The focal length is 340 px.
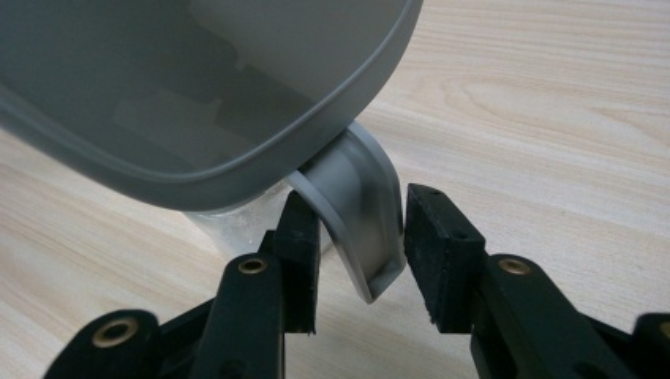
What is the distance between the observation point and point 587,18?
0.23 m

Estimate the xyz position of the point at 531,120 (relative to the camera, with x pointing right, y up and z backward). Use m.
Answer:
(0.109, 0.038, -0.189)

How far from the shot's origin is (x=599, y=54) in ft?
0.68

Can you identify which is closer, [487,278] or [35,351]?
[487,278]

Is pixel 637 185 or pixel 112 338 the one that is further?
pixel 637 185

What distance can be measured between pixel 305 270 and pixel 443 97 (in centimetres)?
16.9

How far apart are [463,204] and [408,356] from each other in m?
0.07

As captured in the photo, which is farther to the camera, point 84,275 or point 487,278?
point 84,275

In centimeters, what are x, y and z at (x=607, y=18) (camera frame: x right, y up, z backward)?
(17.9, 11.2, -22.3)

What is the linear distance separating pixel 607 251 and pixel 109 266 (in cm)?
24.0

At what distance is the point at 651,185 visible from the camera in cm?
15.9

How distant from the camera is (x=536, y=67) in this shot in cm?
21.0

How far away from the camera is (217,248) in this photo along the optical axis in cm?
17.3

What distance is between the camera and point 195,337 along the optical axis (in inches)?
2.60

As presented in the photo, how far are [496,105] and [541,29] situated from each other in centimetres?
7.8

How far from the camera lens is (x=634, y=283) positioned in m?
0.14

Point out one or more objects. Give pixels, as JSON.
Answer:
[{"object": "lid", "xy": [196, 87]}]

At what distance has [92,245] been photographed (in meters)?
0.19
